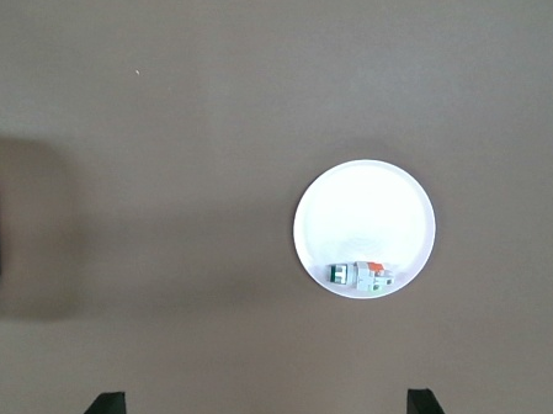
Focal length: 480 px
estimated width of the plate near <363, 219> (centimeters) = 18.8
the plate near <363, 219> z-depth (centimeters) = 63.5
